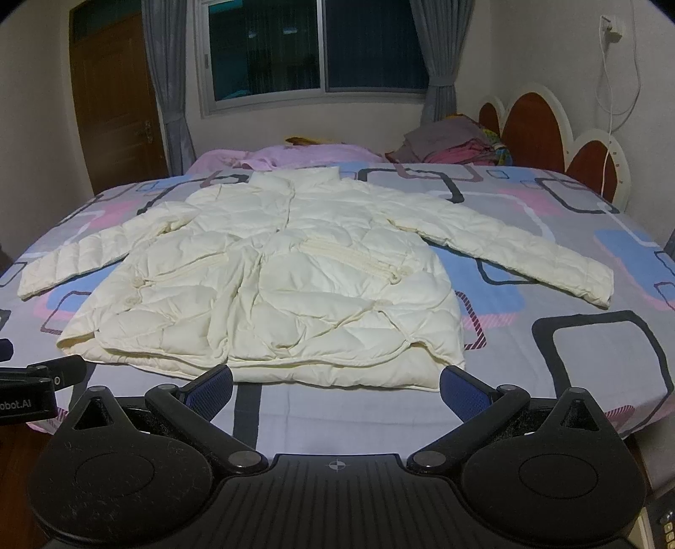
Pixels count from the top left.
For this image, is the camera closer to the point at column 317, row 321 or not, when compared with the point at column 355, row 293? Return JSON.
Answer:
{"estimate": true}
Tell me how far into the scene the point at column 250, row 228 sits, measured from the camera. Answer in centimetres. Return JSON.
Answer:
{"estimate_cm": 53}
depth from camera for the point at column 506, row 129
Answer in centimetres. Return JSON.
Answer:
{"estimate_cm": 155}
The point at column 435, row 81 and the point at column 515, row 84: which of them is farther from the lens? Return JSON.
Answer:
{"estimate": "point at column 435, row 81"}
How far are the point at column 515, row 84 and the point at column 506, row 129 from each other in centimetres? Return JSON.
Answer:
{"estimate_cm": 34}
